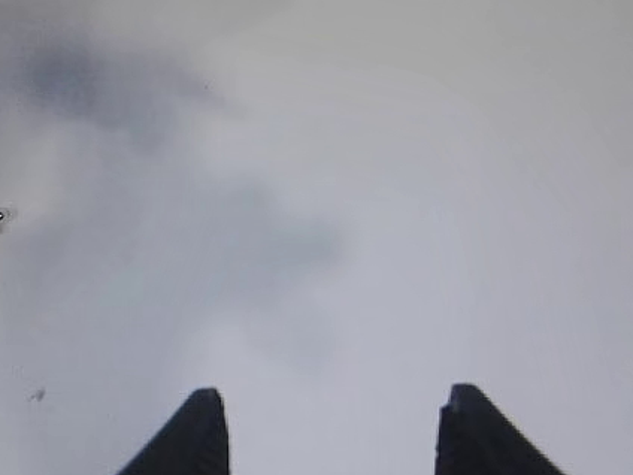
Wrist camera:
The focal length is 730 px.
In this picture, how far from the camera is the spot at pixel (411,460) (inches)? 15.4 inches.
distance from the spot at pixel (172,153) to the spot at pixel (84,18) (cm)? 9.4 centimeters.
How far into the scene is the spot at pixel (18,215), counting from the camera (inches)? 15.8 inches.
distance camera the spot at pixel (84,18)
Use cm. 42.9 centimeters.
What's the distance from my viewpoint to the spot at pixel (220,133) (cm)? 42.1 centimeters.
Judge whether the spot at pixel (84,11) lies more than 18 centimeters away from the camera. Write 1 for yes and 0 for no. 1
